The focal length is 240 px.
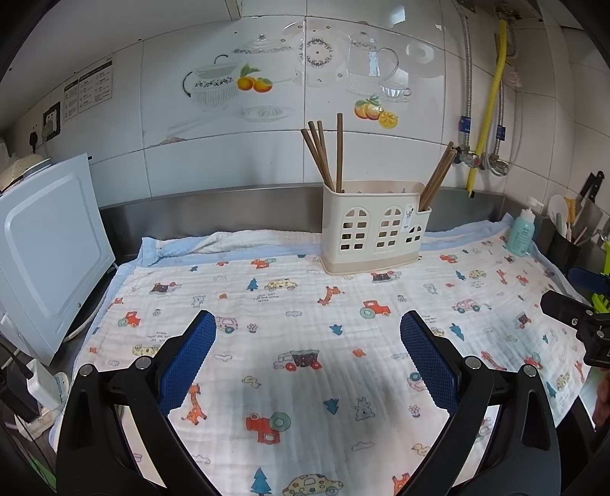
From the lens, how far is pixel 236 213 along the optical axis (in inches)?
17.53

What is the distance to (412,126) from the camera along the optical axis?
43.1 centimetres

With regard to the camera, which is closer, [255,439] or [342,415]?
[255,439]

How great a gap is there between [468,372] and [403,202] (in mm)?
321

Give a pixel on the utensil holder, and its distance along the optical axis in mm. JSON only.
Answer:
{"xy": [375, 232], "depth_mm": 360}

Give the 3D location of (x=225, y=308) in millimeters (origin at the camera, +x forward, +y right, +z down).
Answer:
(314, -116, 88)

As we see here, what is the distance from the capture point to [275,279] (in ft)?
1.23

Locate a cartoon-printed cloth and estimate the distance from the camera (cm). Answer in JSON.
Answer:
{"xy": [305, 343], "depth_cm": 26.9}

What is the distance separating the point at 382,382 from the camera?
21.8 centimetres

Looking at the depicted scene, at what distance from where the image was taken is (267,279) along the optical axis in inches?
14.69

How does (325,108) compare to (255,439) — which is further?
(325,108)

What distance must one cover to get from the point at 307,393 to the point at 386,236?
26.5 cm

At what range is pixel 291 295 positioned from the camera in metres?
0.34

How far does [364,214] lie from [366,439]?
0.959 ft

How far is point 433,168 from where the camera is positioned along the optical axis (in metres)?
0.49

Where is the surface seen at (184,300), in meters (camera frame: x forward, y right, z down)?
(0.320, -0.189, 0.083)

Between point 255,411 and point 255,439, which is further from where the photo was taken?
point 255,411

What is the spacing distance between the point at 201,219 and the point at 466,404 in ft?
1.58

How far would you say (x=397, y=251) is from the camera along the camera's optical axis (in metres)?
0.40
